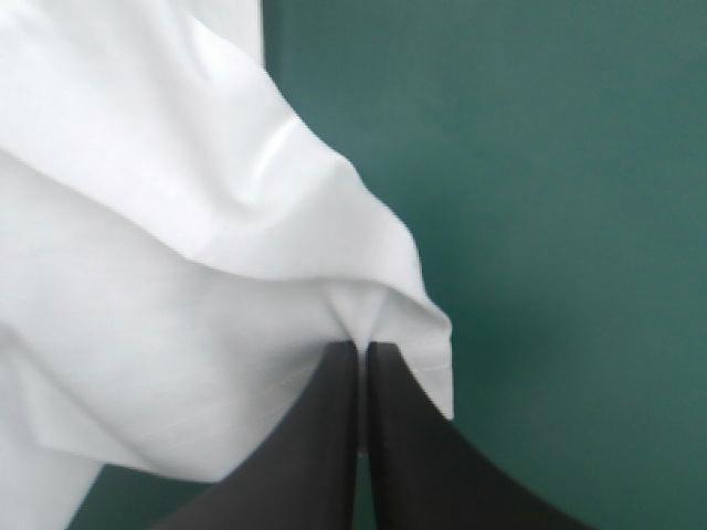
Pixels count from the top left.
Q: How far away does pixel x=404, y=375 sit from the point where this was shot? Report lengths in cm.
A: about 10.1 cm
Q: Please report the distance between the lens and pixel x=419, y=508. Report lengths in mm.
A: about 63 mm
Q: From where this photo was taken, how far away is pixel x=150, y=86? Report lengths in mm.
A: about 151 mm
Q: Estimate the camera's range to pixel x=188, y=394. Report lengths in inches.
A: about 6.2 in
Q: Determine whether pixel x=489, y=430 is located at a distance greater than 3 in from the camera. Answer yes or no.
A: yes
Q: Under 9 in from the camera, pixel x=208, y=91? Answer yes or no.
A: yes
